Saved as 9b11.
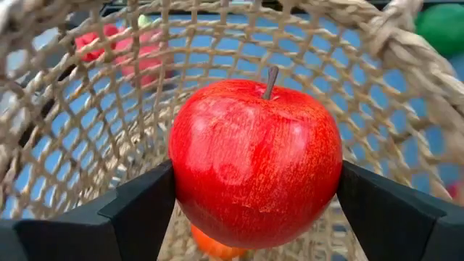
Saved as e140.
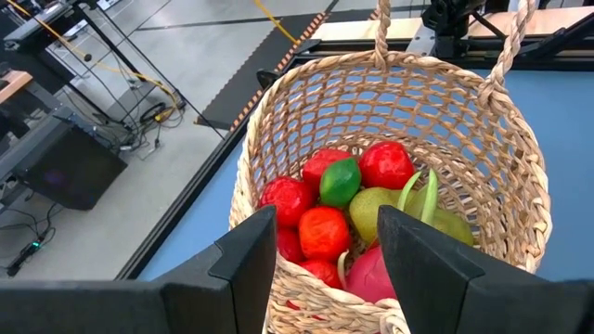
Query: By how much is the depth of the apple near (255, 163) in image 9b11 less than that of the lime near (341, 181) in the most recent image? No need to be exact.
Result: 12 inches
